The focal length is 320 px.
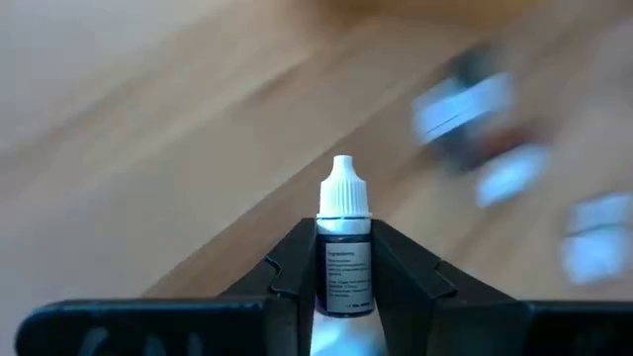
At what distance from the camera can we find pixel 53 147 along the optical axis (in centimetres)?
11.8

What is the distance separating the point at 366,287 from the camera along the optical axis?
93 millimetres

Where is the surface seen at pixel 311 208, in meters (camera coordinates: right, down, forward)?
(-0.003, 0.012, 0.139)

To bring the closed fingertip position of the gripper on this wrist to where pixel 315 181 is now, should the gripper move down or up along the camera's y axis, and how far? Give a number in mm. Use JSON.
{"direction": "up", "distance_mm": 19}

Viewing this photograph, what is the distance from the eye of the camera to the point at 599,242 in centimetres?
18.2

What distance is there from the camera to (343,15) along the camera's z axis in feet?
0.559

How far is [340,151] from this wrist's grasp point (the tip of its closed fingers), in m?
0.052

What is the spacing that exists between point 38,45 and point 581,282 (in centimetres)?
27.8

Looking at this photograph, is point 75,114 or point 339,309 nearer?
point 339,309

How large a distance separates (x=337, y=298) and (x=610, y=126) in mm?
233

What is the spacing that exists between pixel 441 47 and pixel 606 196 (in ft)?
0.444

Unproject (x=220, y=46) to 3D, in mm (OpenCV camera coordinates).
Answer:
(-45, -61, 146)

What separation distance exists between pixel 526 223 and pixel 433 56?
105mm

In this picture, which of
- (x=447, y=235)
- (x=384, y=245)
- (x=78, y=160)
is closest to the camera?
(x=384, y=245)

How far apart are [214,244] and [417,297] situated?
0.084 metres

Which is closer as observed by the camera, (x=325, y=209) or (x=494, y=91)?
(x=325, y=209)

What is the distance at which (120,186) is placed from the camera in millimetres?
121

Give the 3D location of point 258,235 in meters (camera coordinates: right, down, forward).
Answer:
(-0.024, 0.022, 0.130)

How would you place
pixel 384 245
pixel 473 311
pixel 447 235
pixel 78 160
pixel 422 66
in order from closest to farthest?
pixel 473 311
pixel 384 245
pixel 78 160
pixel 447 235
pixel 422 66

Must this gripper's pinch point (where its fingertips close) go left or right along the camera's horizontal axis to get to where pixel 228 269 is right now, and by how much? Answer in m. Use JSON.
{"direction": "left", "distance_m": 0.045}

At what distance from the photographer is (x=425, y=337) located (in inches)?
2.54

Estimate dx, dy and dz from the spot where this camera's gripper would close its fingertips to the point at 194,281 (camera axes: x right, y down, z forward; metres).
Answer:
(-0.057, 0.019, 0.010)

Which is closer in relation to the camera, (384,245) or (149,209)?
(384,245)

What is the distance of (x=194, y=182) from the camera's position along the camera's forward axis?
0.128m

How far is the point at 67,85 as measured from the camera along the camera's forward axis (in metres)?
0.124

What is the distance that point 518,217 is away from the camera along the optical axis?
0.170m

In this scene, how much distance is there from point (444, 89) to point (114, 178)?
6.51 inches
